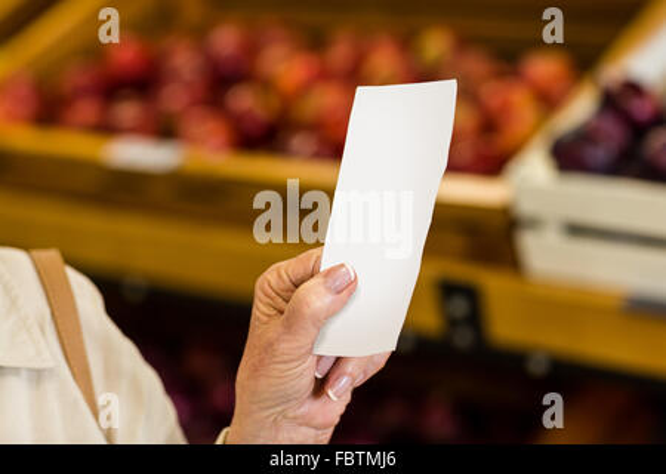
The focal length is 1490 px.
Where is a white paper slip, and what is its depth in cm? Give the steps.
Position in the image: (385, 208)
Edge pixels: (355, 353), (412, 86)
Apparent size = √((412 − 355)² + (353 − 86)²) = 273 px
Actual size ≈ 16.8 cm
Distance from the camera = focal length × actual size / apparent size = 1490 × 16.8 / 273 = 91.7 cm
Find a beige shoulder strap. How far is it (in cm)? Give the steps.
Position in the image: (65, 319)
Edge pixels: (45, 251), (95, 418)
Apparent size = √((95 − 45)² + (418 − 251)²) = 174 px
Actual size ≈ 13.9 cm
Distance from the camera = focal length × actual size / apparent size = 1490 × 13.9 / 174 = 119.0 cm
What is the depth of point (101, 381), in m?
1.23
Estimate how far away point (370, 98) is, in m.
0.92
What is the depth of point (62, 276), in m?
1.19
